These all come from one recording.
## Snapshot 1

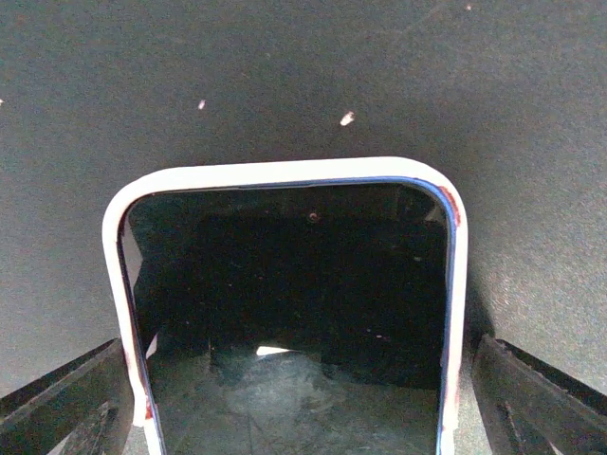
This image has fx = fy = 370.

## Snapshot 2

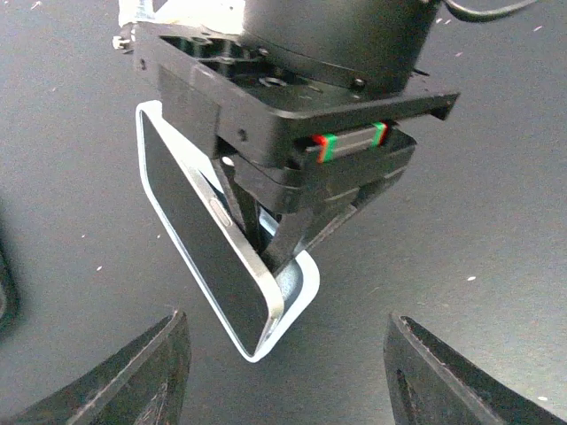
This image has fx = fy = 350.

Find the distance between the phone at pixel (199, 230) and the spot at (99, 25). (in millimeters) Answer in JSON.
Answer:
{"answer_mm": 317}
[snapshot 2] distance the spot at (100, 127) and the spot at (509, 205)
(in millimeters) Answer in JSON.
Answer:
{"answer_mm": 314}
